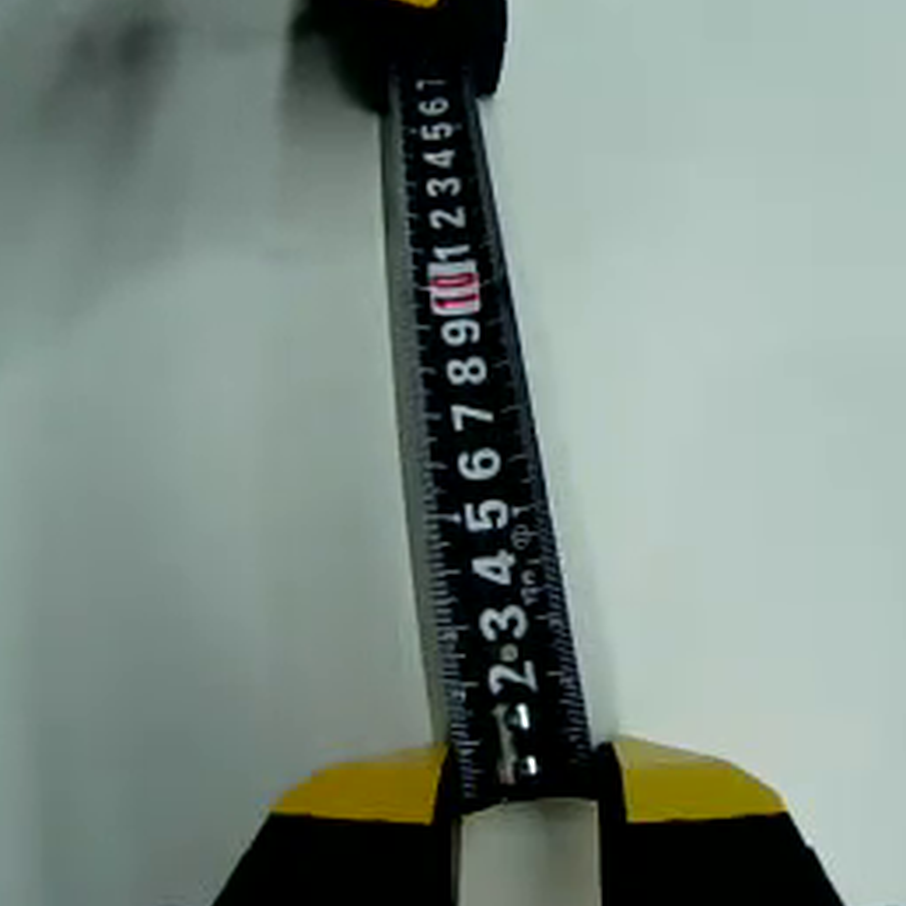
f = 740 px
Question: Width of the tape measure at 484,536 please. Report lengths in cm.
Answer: It measures about 2.4 cm.

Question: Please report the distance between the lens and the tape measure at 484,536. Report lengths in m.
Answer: That's 0.132 m.

